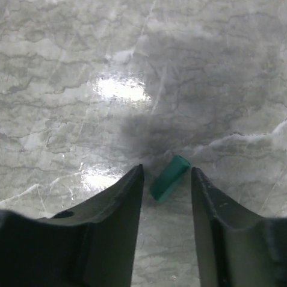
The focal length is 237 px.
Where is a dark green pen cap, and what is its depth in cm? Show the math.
Position in the image: (169, 177)
Endpoints: (153, 198), (185, 159)
Size in the image = sqrt((185 - 153)^2 + (198 - 159)^2) = 50 px
True size: about 3.2 cm
Distance from the camera = focal length * true size / size in the image = 237 * 3.2 / 50 = 15.2 cm
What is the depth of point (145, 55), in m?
0.14
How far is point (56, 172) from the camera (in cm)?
15.0
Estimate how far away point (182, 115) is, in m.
0.14
